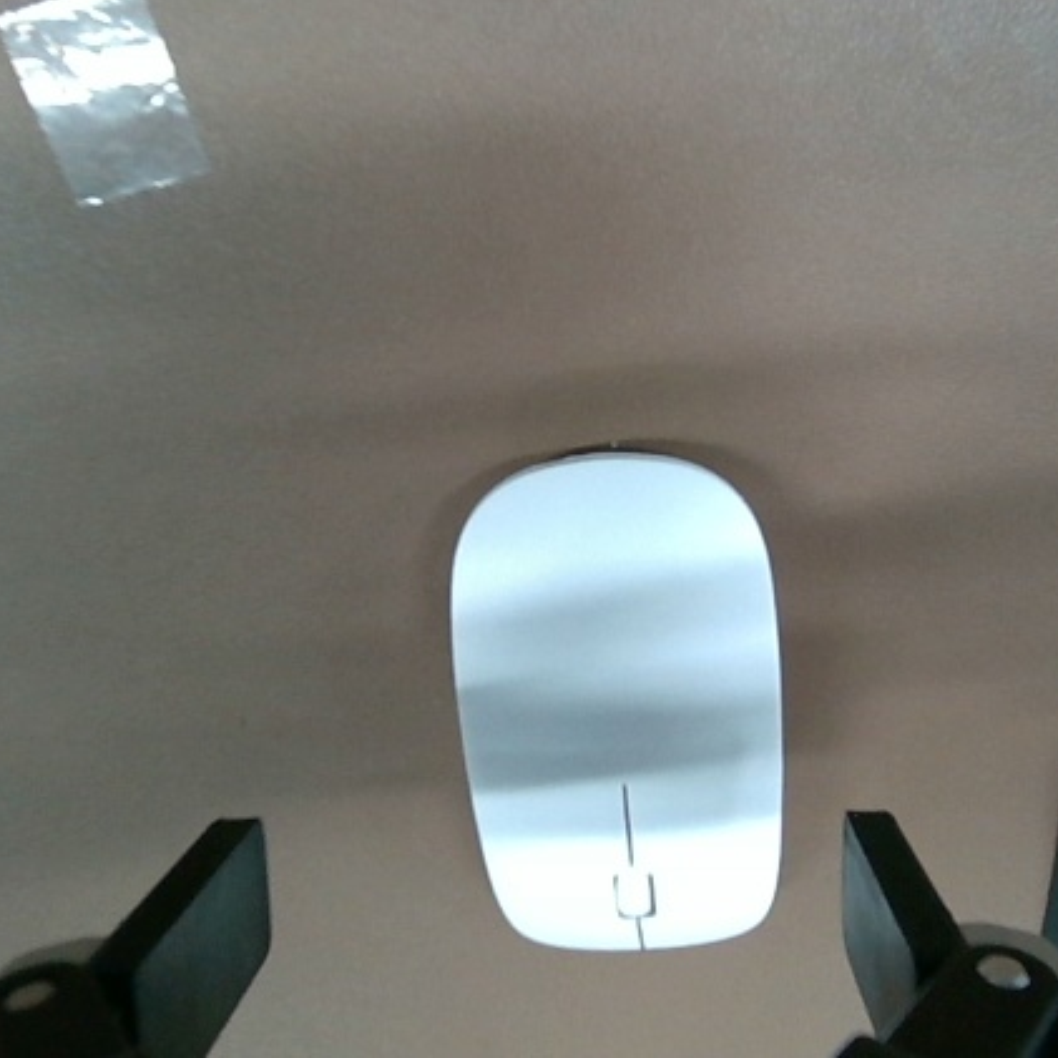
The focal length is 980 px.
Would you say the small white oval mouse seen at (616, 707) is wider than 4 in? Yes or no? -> No
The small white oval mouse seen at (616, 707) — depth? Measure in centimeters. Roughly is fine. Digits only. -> 18
